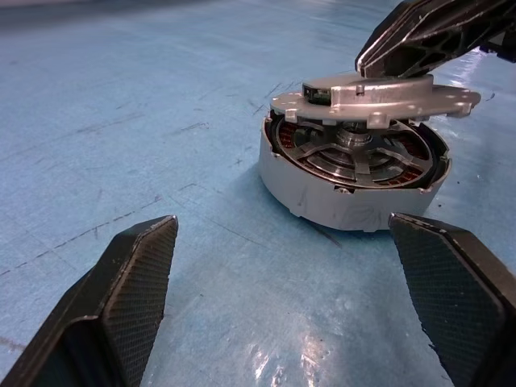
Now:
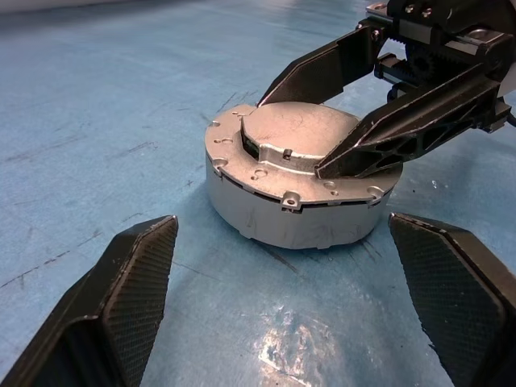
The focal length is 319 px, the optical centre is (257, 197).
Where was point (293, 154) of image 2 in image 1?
moved
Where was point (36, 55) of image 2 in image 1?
[97, 41]
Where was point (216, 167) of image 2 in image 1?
moved
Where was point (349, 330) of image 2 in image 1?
[389, 301]
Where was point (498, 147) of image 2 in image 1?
out of view
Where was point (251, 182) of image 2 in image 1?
moved
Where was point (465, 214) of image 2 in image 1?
[509, 209]
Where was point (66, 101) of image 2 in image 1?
[125, 82]
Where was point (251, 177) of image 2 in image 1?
moved
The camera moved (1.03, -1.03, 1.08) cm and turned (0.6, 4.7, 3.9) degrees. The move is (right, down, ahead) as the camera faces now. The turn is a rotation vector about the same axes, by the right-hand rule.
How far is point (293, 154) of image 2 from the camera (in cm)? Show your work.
Match in image 1: it moved, so can't triangulate
Depth by eye ≈ 13.0 cm
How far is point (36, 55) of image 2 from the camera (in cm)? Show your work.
Match in image 1: (97, 41)
Lens distortion: small
Without the rotation = (97, 41) rotated by (-0.6, -4.7, -3.9) degrees = (53, 50)
Disparity in x = 53 - 36 = 17 px
Pixels from centre = 53 - 257 = -204 px
Depth = (focal length * move right - pixels from centre * move ahead) / disparity = (319 * 1.03 - (-204) * 1.08) / 17 = (328.57 - (-220.32)) / 17 = 548.89 / 17 = 32.3 cm
